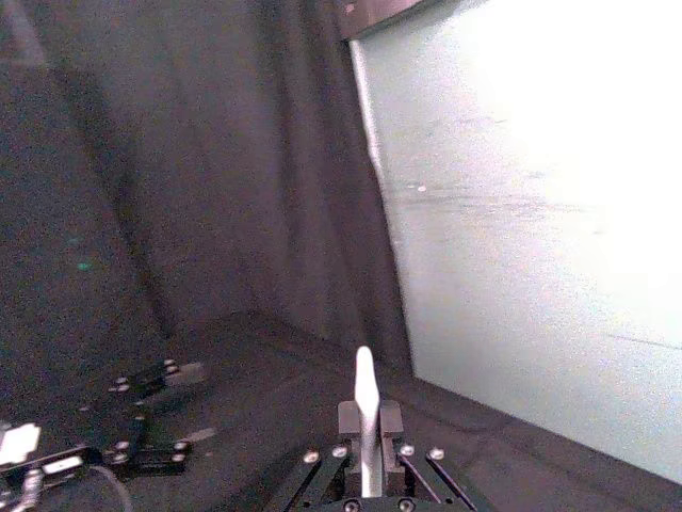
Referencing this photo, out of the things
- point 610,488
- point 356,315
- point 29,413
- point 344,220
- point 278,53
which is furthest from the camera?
point 356,315

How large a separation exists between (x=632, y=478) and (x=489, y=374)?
500 mm

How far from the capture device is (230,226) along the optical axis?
0.820 meters

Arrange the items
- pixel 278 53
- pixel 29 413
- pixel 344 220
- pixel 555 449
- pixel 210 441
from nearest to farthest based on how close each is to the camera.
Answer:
pixel 555 449, pixel 210 441, pixel 29 413, pixel 278 53, pixel 344 220

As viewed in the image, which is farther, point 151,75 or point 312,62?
point 312,62

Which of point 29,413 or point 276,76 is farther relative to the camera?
point 276,76

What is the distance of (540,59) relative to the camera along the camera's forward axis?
57.1 cm

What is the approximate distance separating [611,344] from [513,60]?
44.2 cm

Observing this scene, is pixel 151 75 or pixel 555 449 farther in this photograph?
pixel 151 75

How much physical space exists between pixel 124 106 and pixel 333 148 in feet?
1.218

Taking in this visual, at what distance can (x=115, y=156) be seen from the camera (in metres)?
0.699

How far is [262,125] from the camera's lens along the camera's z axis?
79.0 centimetres

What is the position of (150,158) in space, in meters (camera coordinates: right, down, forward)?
(-0.331, -0.171, 0.729)

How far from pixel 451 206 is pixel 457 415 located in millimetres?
424

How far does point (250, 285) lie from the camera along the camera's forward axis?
0.864 m

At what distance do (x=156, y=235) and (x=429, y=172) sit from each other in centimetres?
51.4

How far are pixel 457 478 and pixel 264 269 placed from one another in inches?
30.22

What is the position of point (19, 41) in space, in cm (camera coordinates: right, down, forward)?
(-46.3, -31.1, 60.1)

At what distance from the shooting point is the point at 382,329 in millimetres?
916

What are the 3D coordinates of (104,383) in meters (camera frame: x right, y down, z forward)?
(-0.386, 0.208, 0.683)

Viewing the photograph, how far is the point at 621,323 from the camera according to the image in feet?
1.974

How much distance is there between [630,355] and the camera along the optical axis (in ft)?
1.993

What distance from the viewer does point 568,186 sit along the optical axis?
598 mm
